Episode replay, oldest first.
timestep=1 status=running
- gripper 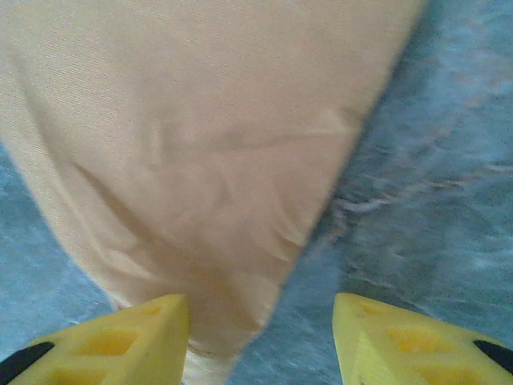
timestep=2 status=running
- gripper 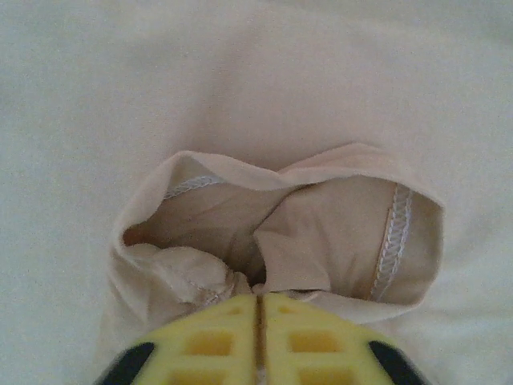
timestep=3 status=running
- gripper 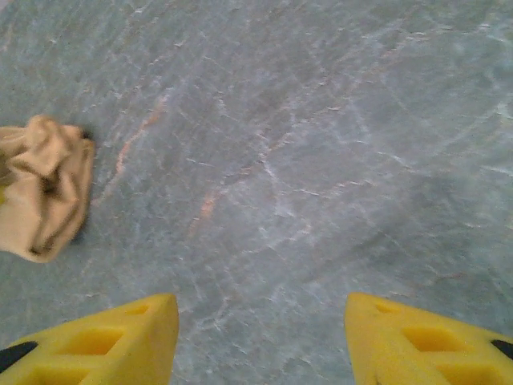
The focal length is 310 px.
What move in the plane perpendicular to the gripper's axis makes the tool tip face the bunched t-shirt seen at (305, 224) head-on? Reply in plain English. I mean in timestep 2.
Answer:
0.6 inches right and 0.7 inches up to line up with the bunched t-shirt seen at (305, 224).
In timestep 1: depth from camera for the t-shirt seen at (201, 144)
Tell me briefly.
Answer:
3.7 inches.
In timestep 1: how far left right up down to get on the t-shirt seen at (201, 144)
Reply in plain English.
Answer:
Needs 0.7 inches left and 1.7 inches up to point at the t-shirt seen at (201, 144).
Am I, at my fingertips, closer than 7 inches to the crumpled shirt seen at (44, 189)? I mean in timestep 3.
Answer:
no
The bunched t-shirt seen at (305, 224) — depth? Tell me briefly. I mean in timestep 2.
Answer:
It's roughly 4.1 inches from the lens.
